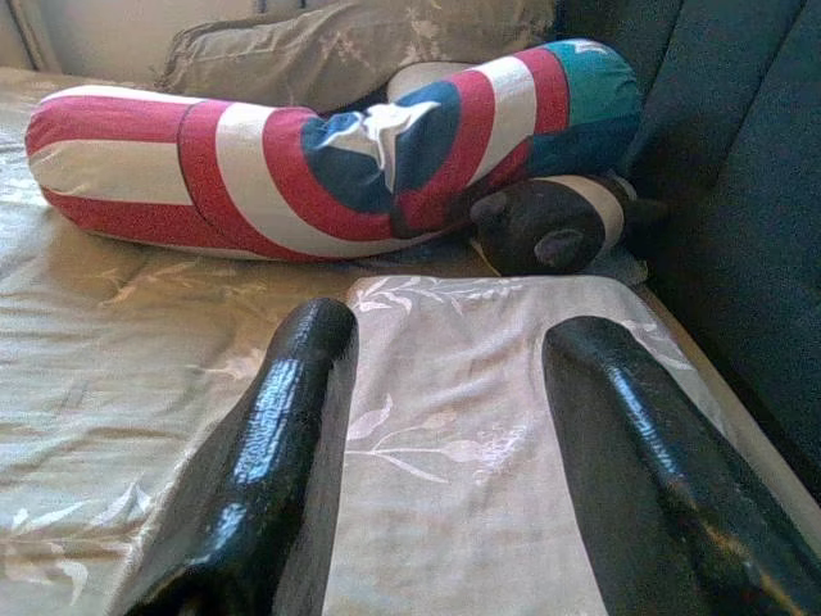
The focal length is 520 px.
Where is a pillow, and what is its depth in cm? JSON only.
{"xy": [323, 58], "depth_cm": 111.3}
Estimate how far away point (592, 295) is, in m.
0.58
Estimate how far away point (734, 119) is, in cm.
68.0
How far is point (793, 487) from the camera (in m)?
0.56
